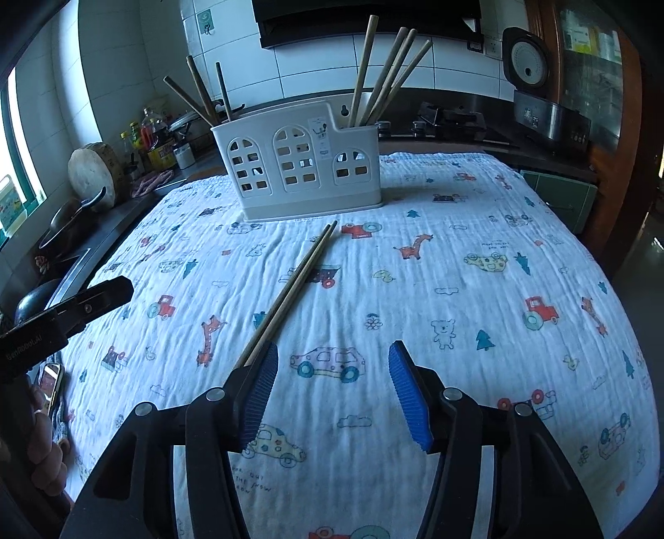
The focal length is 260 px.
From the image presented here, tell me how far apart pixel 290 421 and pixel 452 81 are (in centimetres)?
125.5

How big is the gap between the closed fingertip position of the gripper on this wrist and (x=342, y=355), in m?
0.051

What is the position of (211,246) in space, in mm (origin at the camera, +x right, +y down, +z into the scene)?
(-159, -48, 311)

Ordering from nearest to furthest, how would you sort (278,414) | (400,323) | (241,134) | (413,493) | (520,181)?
(413,493) → (278,414) → (400,323) → (241,134) → (520,181)

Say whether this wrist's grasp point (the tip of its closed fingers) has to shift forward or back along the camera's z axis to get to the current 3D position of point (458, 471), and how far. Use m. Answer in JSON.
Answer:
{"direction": "back", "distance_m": 0.085}

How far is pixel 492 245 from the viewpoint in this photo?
23.4 centimetres

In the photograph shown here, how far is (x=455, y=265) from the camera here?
0.731ft

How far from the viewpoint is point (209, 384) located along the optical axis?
173mm

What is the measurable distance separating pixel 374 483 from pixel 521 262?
243 mm

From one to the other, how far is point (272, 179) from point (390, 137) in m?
0.482

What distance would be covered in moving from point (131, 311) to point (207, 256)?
0.125 metres

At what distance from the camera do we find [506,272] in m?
0.207

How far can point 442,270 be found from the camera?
220 mm

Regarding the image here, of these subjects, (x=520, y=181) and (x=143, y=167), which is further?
(x=143, y=167)

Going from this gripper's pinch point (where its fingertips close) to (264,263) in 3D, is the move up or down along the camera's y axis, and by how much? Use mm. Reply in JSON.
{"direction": "up", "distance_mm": 57}

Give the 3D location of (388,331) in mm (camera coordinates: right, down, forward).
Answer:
(43, 37, 186)

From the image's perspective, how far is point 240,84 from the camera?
0.831 meters

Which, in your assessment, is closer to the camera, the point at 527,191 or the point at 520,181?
the point at 527,191

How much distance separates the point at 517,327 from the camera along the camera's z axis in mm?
165

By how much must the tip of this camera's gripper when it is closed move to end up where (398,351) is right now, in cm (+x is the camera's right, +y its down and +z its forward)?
(2.9, -0.5, -1.9)

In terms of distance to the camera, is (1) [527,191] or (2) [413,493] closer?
(2) [413,493]

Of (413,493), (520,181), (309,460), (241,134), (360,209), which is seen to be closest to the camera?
(413,493)

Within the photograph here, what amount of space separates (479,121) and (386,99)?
704 millimetres

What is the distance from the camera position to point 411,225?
0.277 metres

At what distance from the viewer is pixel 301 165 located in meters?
0.274

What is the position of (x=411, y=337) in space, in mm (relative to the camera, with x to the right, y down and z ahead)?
(59, 41, 179)

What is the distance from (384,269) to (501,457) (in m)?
0.191
